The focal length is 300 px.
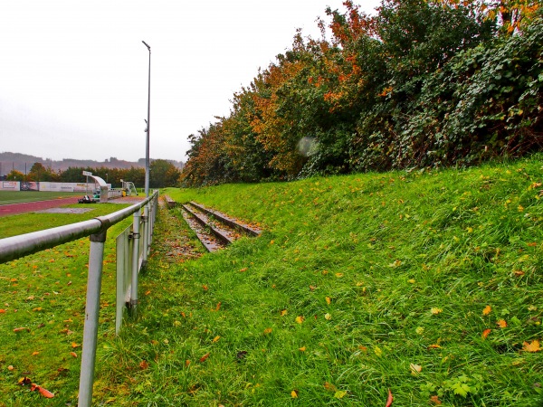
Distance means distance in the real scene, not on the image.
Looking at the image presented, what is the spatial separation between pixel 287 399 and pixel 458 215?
232 centimetres

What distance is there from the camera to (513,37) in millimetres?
4578

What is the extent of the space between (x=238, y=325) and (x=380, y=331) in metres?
1.24

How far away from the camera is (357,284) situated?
2646 millimetres

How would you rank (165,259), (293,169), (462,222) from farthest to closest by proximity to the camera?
(293,169) → (165,259) → (462,222)

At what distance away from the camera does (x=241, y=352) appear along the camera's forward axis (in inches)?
93.6

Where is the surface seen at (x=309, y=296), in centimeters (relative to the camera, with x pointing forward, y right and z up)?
(280, 35, -85)

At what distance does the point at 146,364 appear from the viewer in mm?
2246

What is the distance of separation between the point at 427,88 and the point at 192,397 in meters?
6.65

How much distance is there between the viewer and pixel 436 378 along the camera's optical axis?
1.58 metres

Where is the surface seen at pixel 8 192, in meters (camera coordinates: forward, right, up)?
(47.09, -40.75, 1.75)

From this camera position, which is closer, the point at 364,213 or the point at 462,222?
the point at 462,222

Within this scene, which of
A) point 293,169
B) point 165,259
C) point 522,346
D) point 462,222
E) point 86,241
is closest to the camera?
point 522,346

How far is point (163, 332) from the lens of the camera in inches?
106

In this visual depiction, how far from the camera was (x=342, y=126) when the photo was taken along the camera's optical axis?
8938mm

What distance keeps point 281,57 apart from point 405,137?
11422 millimetres

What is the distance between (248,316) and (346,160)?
21.1 ft

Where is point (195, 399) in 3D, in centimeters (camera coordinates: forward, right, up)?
(190, -48, -122)

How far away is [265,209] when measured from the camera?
7324mm

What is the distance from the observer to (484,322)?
70.0 inches

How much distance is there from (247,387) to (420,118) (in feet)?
18.5

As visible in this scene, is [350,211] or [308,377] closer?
[308,377]

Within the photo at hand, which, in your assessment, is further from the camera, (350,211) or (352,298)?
(350,211)
